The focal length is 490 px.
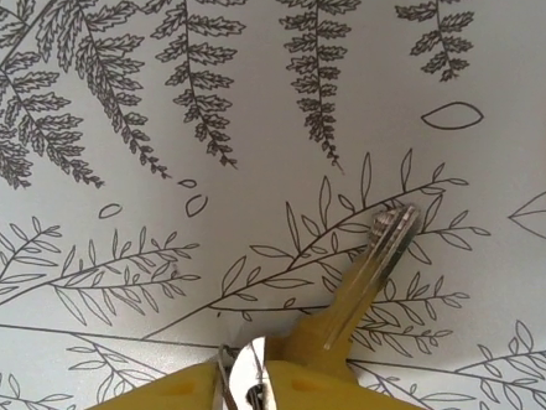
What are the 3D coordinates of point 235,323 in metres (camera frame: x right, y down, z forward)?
(-0.008, 0.024, 0.097)

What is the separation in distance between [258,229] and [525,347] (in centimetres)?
5.5

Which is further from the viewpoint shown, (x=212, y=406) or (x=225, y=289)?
(x=225, y=289)

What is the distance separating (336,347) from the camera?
3.75 inches

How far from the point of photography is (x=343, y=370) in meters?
0.097

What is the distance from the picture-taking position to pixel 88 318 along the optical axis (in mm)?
99

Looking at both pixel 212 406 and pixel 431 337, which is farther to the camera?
pixel 431 337

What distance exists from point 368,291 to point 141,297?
0.044 m

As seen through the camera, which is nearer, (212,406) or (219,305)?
(212,406)

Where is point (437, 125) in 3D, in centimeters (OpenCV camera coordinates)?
(2.7, -1.3, 8.2)

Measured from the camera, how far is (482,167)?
0.084 metres

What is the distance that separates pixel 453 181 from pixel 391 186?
0.034 ft

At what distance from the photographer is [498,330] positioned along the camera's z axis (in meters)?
0.094

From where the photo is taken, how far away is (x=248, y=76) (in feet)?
0.265

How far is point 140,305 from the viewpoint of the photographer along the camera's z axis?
9.7 cm

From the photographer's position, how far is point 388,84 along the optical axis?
0.080 meters

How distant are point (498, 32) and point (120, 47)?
0.061 meters
